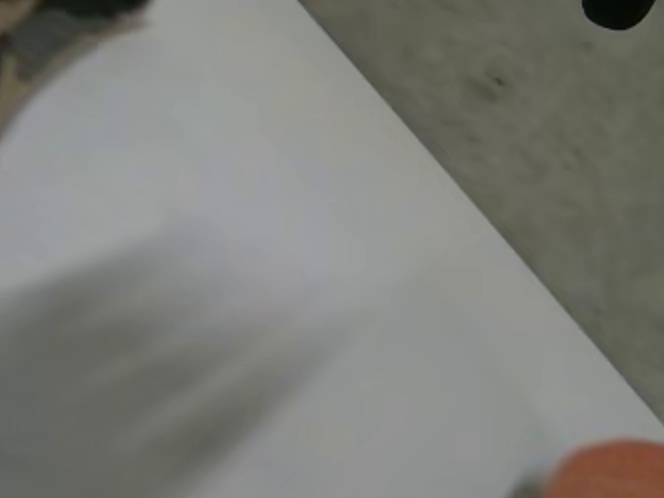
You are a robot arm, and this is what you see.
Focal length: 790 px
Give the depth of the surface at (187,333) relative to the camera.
12 inches from the camera.
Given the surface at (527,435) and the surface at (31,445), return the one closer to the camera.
The surface at (31,445), by the look of it.
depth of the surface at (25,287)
Somewhere near 11 inches.
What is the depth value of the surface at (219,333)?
The surface at (219,333) sits about 13 inches away.
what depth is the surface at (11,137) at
Maybe 12 inches.
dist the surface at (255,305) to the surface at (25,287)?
Roughly 4 inches.
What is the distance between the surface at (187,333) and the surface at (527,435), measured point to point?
My estimate is 9 inches.
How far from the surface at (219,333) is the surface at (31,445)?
Straight line: 4 inches.
